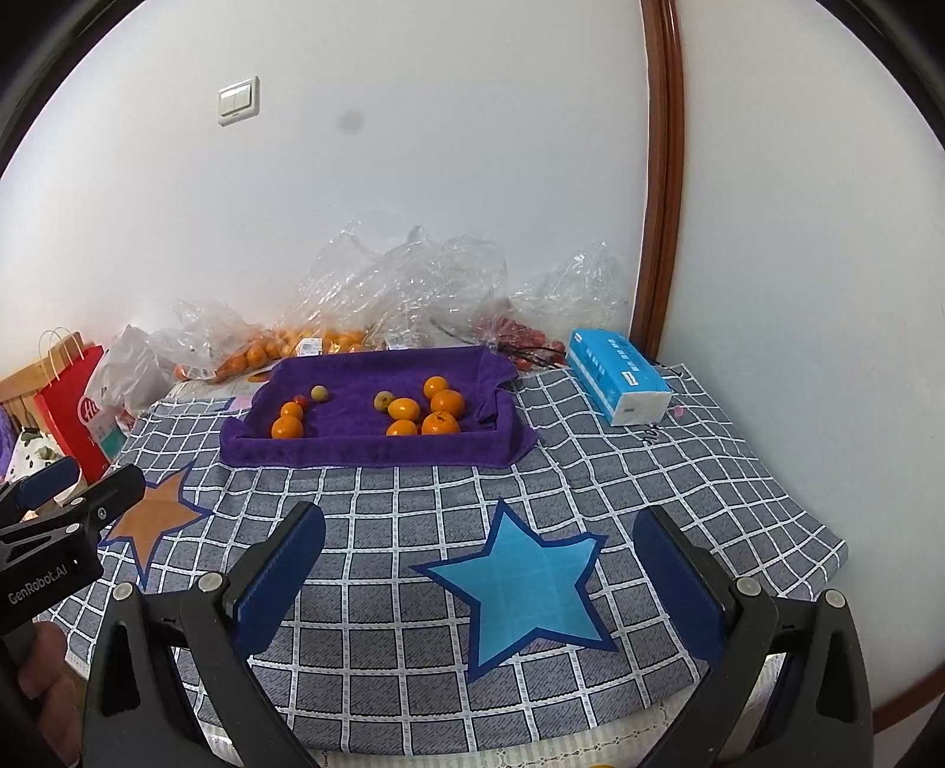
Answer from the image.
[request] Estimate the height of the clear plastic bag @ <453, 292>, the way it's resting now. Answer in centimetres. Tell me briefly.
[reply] I'd say 17.8 cm.
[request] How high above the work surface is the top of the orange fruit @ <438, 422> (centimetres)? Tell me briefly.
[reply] Its top is 3.3 cm up.
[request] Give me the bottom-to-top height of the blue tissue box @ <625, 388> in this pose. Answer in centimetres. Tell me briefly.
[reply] It's 5.9 cm tall.
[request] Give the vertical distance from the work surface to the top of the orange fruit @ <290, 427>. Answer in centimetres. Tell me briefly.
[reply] It reaches 2.9 cm.
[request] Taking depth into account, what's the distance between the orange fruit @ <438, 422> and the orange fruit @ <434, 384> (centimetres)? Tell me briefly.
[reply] I get 9.4 cm.
